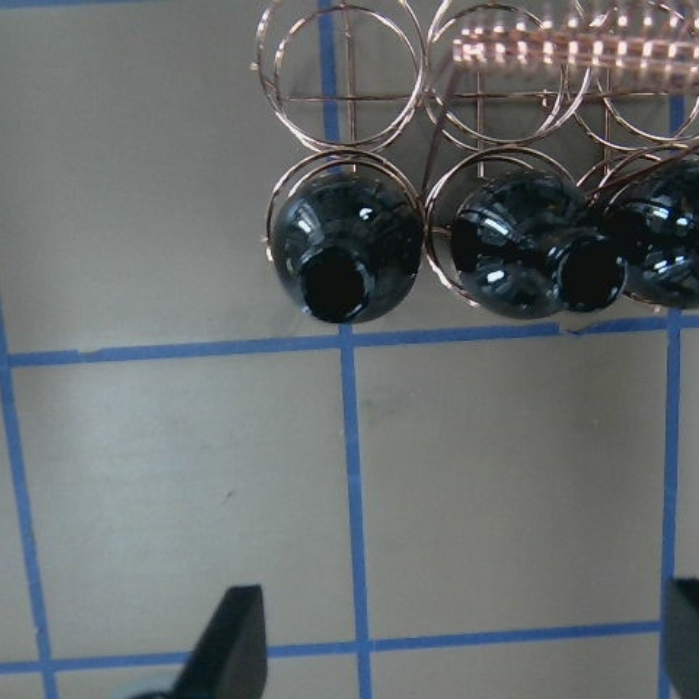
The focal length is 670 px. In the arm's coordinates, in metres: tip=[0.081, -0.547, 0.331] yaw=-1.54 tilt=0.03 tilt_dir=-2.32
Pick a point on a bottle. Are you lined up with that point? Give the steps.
Bottle: pixel (695, 229)
Spot straight below the gripper: (417, 378)
Gap right in the picture ≈ 0.119 m
Gap up in the picture ≈ 0.093 m
Picture right, in the arm's axes = (cos(yaw), sin(yaw)) = (cos(-1.54), sin(-1.54)) = (0.031, -1.000)
Picture up, in the arm's axes = (-sin(yaw), cos(yaw)) = (1.000, 0.031)
Move = gap right * picture right + gap up * picture up = 0.119 * (0.031, -1.000) + 0.093 * (1.000, 0.031) = (0.097, -0.116) m
New position = tip + move = (0.081, -0.547) + (0.097, -0.116) = (0.178, -0.663) m
Length of the move = sqrt(0.097^2 + (-0.116)^2) = 0.151 m
Lined up (within 0.02 m)? 0.151 >= 0.02, so no
